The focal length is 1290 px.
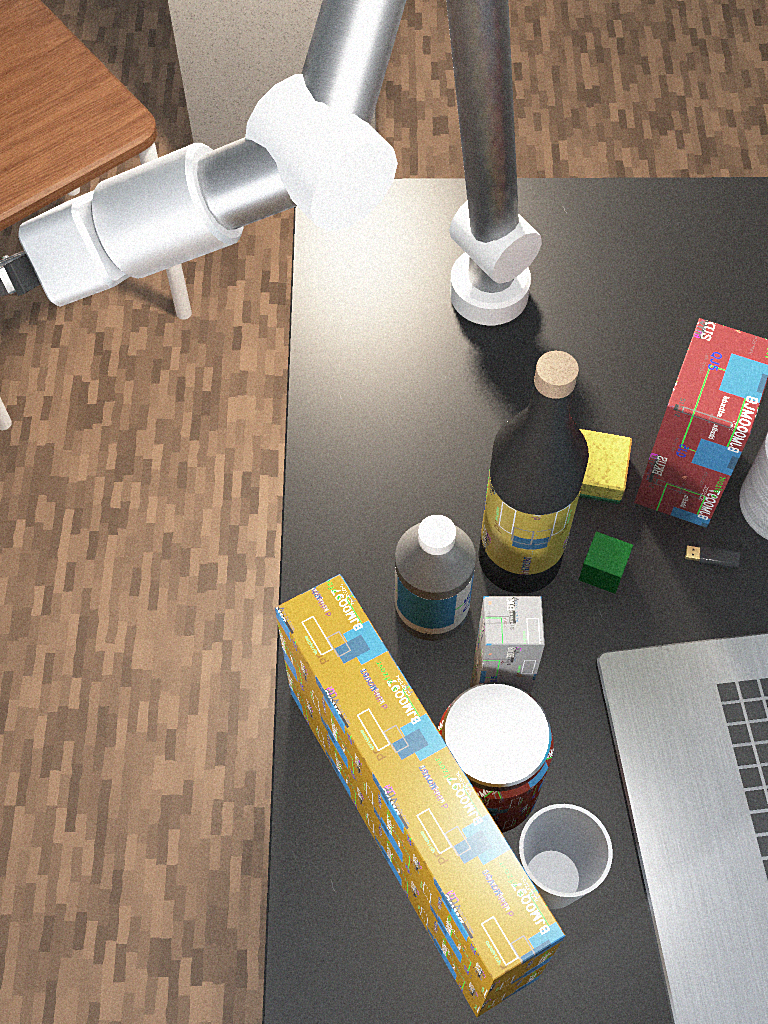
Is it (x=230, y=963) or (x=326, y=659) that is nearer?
(x=326, y=659)

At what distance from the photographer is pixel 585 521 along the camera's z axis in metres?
1.206

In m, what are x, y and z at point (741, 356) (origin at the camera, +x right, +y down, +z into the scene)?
(0.302, -0.131, 1.092)

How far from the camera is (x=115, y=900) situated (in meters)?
1.863

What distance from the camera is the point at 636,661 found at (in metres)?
1.126

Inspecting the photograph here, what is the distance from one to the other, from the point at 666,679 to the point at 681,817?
12.0 cm

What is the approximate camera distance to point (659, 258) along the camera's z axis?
1.354 meters

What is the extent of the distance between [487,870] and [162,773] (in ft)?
3.817

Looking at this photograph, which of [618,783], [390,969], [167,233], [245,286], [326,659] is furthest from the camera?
[245,286]

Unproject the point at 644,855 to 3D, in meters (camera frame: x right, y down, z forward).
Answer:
(0.211, 0.278, 1.046)

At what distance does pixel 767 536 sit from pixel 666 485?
111 millimetres

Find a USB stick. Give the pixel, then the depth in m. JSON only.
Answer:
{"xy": [714, 556], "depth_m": 1.178}

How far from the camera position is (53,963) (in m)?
1.822

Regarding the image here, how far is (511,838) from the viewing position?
106.5cm

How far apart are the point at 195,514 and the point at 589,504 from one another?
1.077m

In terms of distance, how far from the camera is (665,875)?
1038 mm

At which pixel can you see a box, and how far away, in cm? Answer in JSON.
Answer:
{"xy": [705, 422], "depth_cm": 106.7}

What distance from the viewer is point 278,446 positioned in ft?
7.306

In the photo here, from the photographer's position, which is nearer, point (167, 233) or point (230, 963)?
point (167, 233)
